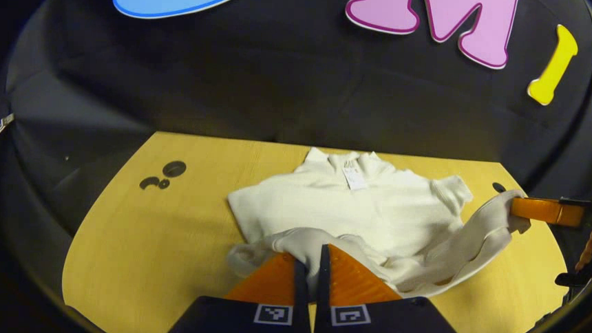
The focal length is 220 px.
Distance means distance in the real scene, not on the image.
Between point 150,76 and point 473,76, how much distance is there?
62.3cm

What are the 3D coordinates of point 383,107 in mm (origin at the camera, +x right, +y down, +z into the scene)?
(163, -124, 375)

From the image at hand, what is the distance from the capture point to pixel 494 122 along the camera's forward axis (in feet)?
1.192

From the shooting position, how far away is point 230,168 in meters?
0.446

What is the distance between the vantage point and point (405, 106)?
36.7cm

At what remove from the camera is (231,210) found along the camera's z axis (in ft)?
1.180

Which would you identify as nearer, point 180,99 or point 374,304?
point 374,304

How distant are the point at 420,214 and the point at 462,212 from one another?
0.369ft

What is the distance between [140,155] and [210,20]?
1.298 ft

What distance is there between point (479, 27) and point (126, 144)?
0.858 metres

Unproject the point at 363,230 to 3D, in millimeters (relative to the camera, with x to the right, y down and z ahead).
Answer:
(107, 119, 331)

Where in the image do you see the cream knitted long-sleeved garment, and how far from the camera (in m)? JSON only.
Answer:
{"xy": [357, 208], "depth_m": 0.372}

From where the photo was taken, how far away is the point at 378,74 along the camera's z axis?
0.313 metres

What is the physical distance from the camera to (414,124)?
40.6 cm

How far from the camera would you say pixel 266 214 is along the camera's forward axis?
13.30 inches

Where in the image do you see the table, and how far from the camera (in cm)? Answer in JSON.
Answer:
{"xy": [151, 242], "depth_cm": 28.4}

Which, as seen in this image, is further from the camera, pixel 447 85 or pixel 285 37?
pixel 447 85

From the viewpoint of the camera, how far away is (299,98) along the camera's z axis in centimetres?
37.5

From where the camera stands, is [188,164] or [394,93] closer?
[394,93]
